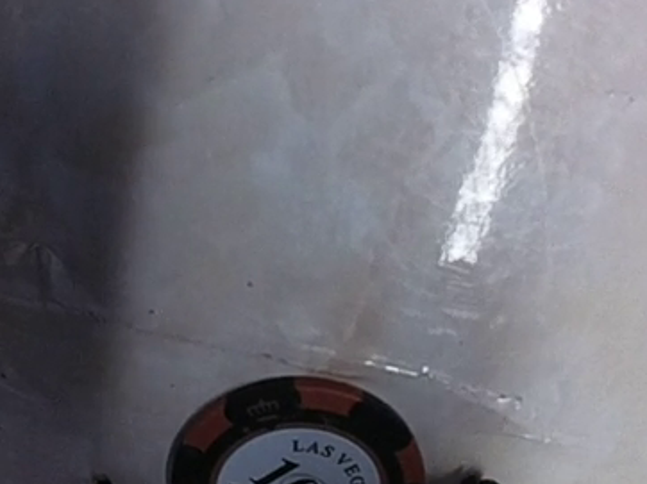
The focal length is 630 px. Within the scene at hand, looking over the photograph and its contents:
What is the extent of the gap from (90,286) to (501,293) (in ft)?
0.194

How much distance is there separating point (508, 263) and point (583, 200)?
0.014 meters

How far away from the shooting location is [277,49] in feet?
0.258

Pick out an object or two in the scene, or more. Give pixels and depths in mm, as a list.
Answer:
- flat chip [295, 475]: 96 mm

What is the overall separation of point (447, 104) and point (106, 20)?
47mm

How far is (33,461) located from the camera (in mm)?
94

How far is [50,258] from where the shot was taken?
8.4 centimetres

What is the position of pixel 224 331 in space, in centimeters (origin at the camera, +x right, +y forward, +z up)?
(-1.4, 8.9, -1.3)

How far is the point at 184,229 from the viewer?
8.4 centimetres

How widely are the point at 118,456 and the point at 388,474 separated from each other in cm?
4.3

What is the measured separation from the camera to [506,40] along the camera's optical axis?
80 millimetres

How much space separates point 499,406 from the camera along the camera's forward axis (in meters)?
0.095

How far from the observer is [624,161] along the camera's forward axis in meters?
0.085

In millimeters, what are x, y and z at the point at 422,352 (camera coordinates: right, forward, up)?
(15, 91, -16)

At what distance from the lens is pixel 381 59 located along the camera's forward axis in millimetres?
80
